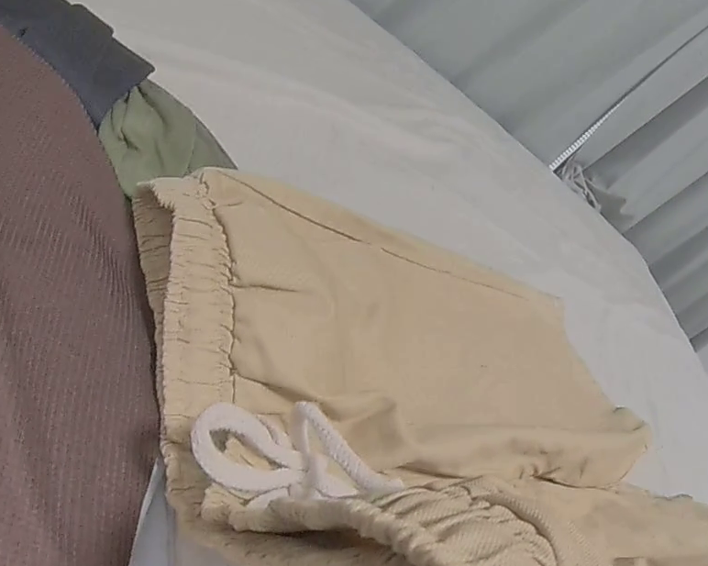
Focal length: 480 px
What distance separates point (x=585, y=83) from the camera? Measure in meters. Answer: 1.185
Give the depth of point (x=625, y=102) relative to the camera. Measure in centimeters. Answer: 120.7
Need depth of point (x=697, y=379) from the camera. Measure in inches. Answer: 36.5
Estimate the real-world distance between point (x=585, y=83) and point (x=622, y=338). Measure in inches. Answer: 32.8
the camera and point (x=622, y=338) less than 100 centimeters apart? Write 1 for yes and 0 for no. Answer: 1
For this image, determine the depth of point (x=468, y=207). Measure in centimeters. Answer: 61.2
